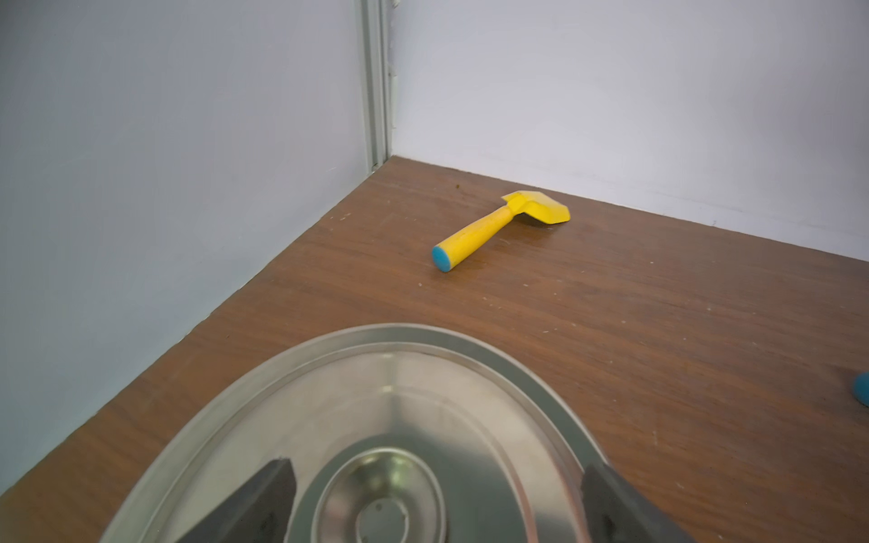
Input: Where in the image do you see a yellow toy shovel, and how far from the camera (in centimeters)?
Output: (499, 226), 36.9 cm
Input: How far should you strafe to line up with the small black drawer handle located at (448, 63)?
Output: I can't spot any small black drawer handle.
